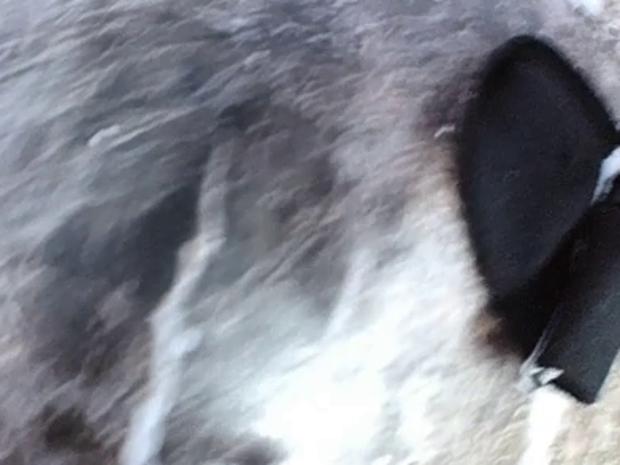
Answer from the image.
1. Distance of point x=83, y=108 from the lens? Round it.
0.09 meters
2. Say whether point x=216, y=202 is located less than 0.052 meters from the camera that shot this. True or false?
False
3. I'd like the distance from the camera to point x=579, y=441. Round it.
0.15 meters
4. What's the camera's distance to point x=608, y=441? Round it.
0.15 meters
5. how about point x=210, y=126, is it farther than 0.07 meters from the camera
True or false?
True
6. depth from camera for point x=452, y=91
Round it.
0.12 meters
7. what is distance of point x=283, y=34 to the camera
Round it.
0.10 meters
8. How far are point x=216, y=202 and point x=283, y=34 from each other? Round it.
0.04 meters
